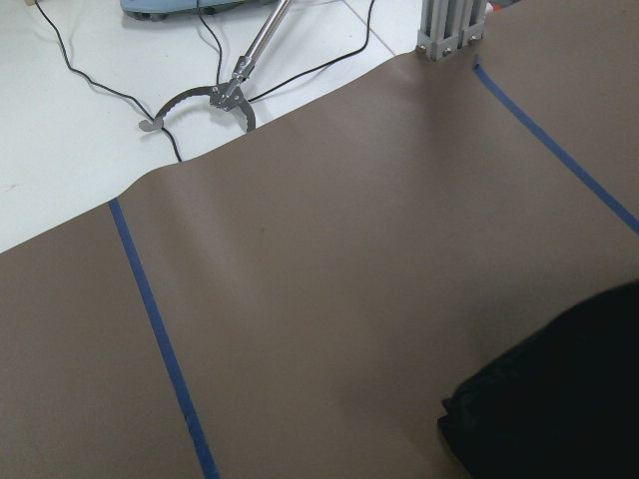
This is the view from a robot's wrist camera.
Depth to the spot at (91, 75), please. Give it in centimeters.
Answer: 73.0 cm
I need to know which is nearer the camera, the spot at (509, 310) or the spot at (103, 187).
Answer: The spot at (509, 310)
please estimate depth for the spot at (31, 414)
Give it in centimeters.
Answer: 38.7 cm
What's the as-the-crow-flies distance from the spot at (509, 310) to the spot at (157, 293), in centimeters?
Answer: 30.5 cm
